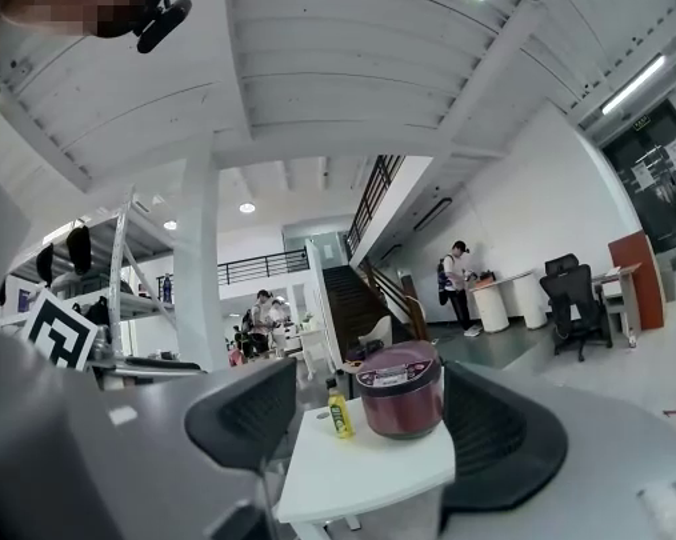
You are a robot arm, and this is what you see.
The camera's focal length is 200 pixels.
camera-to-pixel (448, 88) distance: 131 cm
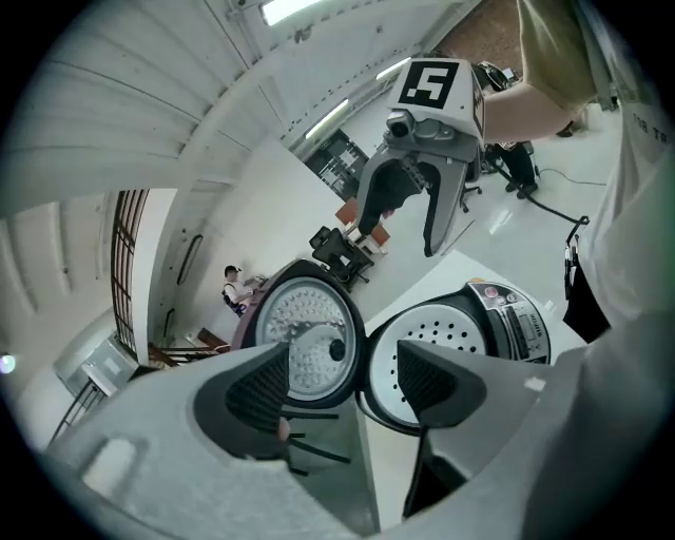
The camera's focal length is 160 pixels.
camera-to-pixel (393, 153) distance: 15 cm
